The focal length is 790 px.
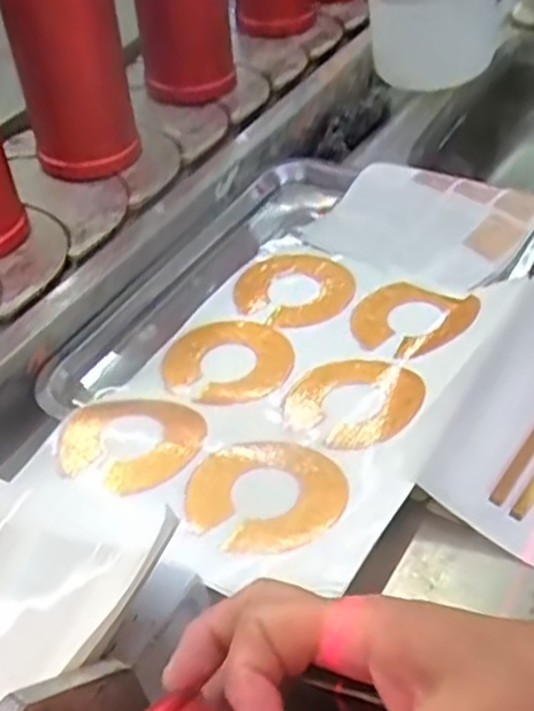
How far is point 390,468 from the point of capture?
437 mm

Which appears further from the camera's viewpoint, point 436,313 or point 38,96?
point 38,96

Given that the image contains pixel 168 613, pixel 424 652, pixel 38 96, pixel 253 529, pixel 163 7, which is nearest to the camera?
pixel 424 652

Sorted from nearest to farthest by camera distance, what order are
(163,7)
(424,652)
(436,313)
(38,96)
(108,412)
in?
(424,652)
(108,412)
(436,313)
(38,96)
(163,7)

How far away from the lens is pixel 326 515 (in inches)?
16.41

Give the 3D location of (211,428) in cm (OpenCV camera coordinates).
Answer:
(-3.4, 4.5, 48.2)

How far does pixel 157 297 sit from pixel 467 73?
16.76 inches

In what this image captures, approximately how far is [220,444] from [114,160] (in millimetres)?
336

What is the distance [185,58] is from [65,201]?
19.5cm

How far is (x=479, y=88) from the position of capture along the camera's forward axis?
3.088 feet

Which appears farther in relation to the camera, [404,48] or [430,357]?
[404,48]

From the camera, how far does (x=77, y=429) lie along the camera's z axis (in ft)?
1.623

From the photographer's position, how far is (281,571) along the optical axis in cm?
38.8

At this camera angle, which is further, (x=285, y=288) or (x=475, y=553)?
(x=285, y=288)

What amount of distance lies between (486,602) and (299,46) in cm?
70.1

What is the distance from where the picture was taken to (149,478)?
1.497 feet

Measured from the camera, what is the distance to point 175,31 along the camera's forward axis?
2.523 feet

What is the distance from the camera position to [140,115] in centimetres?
78.1

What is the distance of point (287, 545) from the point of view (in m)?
0.400

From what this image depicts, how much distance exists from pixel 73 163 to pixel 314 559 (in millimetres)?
457

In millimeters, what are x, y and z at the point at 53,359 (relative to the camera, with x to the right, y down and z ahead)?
(-146, 4, 552)

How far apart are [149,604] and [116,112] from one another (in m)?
0.467

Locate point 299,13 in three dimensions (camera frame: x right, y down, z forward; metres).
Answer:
(0.035, -0.355, 0.882)
